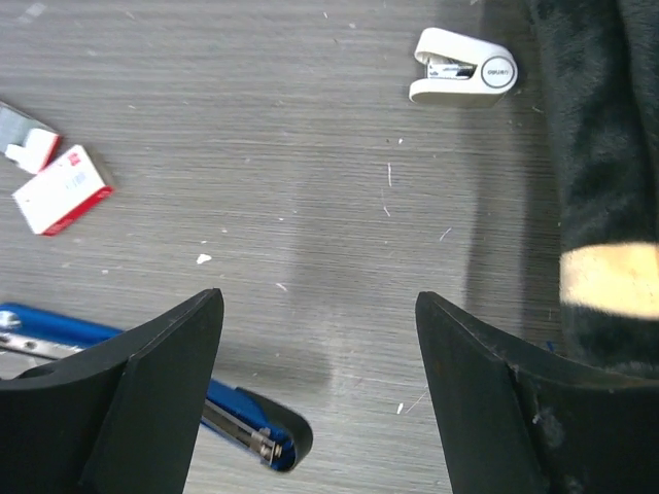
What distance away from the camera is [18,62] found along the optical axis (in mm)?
322

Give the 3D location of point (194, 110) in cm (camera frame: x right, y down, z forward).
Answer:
(-9.9, -10.7, 30.7)

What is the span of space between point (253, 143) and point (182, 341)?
22.1cm

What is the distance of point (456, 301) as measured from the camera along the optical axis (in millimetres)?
289

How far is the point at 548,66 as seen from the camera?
0.19 metres

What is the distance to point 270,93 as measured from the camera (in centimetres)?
30.0

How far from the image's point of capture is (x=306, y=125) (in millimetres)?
298

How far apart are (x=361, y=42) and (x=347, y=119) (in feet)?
0.18

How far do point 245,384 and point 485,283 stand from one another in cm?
19.3

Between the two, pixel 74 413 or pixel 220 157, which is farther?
pixel 220 157

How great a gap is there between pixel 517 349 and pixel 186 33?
0.32 metres

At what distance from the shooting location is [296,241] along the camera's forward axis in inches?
11.86

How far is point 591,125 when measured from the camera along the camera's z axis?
0.18 meters

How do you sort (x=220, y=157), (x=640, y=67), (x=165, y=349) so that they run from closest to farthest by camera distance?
(x=165, y=349), (x=640, y=67), (x=220, y=157)

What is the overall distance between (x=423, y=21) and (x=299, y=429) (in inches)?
11.23

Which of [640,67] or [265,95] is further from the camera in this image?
[265,95]

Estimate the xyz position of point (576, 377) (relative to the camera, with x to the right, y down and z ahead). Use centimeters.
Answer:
(4.3, 2.1, 6.8)

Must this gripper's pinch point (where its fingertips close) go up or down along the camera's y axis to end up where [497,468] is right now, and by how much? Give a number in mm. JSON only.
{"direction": "down", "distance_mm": 26}

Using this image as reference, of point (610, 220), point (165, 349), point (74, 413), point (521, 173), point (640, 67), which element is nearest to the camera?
point (74, 413)

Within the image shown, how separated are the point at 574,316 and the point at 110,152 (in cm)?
33.1

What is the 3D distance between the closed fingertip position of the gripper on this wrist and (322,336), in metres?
0.16

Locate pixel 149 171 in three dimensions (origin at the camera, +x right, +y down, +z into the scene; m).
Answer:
(-0.135, -0.062, 0.312)

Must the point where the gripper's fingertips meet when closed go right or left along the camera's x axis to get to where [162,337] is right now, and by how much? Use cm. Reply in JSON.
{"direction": "left", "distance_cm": 3.7}

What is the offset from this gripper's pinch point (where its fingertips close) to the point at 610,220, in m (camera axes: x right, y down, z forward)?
(0.132, -0.032, 0.032)

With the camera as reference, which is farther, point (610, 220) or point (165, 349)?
point (610, 220)

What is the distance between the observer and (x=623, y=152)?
0.17 meters

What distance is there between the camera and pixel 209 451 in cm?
31.4
